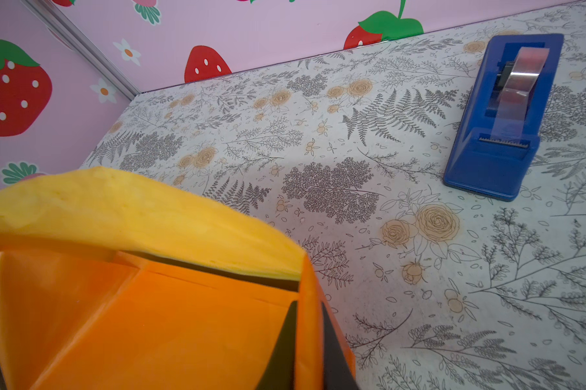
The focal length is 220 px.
left-right and up-down from the gripper axis to the blue tape dispenser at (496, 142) (m): right by 0.156 / up by 0.039
the blue tape dispenser distance along gripper axis (m): 0.112
